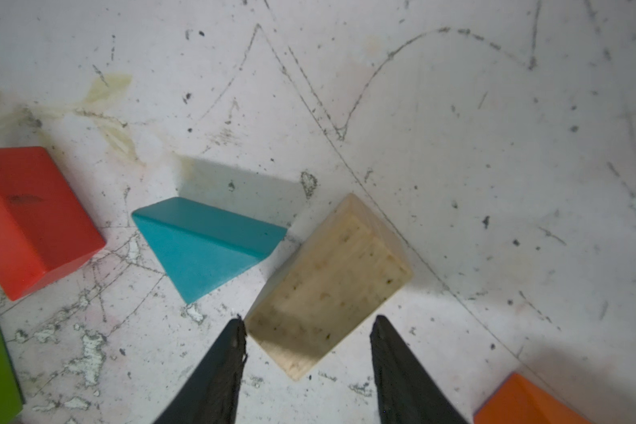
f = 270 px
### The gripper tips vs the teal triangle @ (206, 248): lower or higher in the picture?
lower

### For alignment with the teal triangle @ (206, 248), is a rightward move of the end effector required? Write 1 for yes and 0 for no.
0

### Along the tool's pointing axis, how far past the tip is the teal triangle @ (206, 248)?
1.6 cm

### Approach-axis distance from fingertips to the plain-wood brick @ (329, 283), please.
0.6 cm

